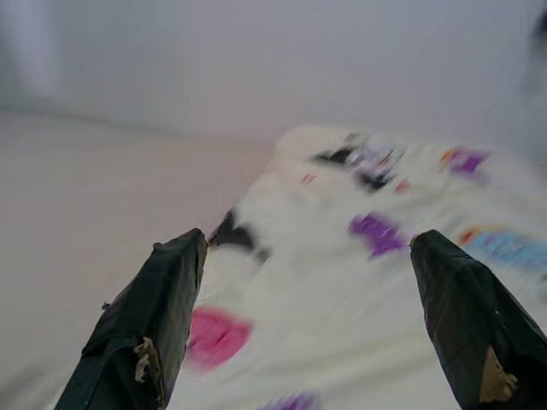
**Could you estimate how far pixel (508,113) is from the camera, in cm? Number only.**
81.1

**What's the camera depth reading for pixel (186,305), in cm? Number only.**
8.6

**what is distance of pixel (489,302) to the camera
Report lengths in cm. Number only.**
6.9

